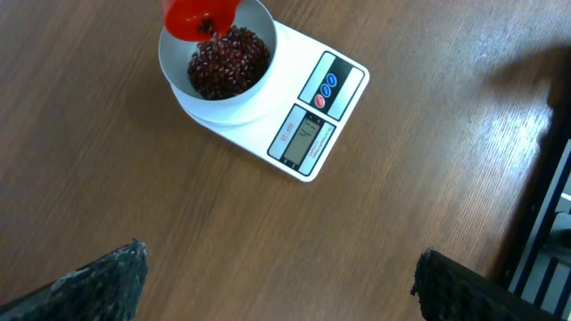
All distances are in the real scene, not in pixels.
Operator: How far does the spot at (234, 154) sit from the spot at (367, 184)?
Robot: approx. 6.4 inches
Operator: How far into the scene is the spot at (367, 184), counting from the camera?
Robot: approx. 13.3 inches
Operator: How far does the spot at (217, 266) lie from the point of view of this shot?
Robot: approx. 13.4 inches
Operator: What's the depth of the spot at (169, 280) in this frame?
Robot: approx. 13.4 inches
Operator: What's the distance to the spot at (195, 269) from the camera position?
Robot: approx. 13.4 inches
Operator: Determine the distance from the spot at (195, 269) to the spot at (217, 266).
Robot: approx. 1.0 inches
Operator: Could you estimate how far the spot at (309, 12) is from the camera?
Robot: approx. 14.7 inches
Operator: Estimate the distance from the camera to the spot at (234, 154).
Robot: approx. 14.0 inches
